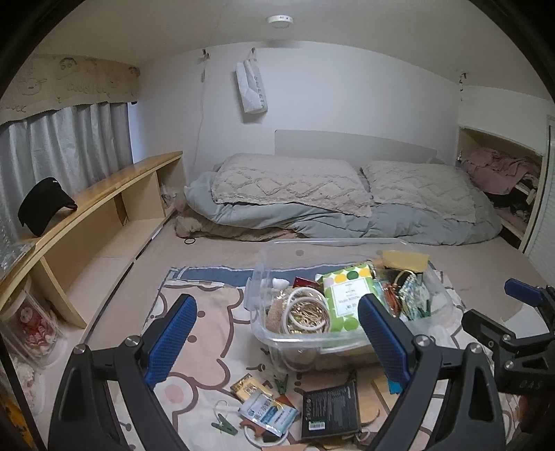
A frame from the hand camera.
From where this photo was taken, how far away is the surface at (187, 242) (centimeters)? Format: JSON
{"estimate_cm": 84.6}
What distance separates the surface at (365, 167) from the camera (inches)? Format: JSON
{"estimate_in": 42.9}
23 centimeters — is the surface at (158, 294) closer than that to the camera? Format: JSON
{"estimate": false}
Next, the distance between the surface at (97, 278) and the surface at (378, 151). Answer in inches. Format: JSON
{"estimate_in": 61.8}
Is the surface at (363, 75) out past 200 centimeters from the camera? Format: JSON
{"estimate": false}
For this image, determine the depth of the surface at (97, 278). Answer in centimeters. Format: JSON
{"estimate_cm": 56.8}
